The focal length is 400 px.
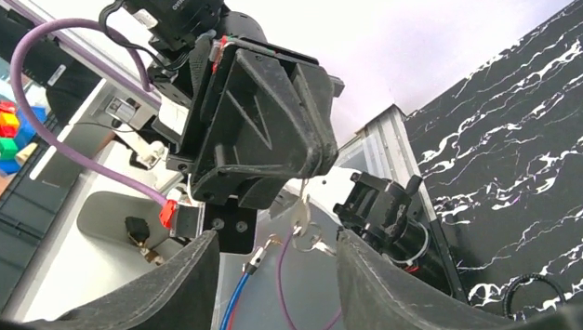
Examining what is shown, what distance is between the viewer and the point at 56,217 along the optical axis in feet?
7.45

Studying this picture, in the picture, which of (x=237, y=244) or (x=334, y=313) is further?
(x=334, y=313)

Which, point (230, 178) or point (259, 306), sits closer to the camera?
point (230, 178)

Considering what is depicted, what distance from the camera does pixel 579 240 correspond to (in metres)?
0.42

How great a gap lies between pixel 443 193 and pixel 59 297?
2099 mm

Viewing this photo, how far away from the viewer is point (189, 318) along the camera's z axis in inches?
3.62

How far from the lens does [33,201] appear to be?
2.20m

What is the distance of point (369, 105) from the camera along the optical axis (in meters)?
0.80

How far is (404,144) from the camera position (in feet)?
2.36

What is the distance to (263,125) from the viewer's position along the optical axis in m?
0.20

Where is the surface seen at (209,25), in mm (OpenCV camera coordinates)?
(-56, -95, 280)

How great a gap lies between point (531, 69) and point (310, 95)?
553 millimetres

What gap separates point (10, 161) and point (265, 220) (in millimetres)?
2194

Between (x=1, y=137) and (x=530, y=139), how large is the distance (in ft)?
9.35

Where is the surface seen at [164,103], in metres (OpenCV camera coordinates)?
(-0.163, -0.078, 0.516)

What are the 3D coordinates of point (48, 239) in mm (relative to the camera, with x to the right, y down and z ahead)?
(-1338, 410, 2158)

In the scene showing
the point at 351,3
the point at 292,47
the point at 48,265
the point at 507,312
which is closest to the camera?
the point at 507,312

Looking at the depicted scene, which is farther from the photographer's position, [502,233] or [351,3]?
[351,3]

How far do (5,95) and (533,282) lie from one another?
334.9cm

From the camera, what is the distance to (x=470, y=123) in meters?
0.63

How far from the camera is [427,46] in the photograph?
71.6 centimetres

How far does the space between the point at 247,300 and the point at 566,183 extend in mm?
571

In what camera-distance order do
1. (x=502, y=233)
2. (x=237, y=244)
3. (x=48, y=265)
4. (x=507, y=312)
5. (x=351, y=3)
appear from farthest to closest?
1. (x=48, y=265)
2. (x=351, y=3)
3. (x=502, y=233)
4. (x=507, y=312)
5. (x=237, y=244)
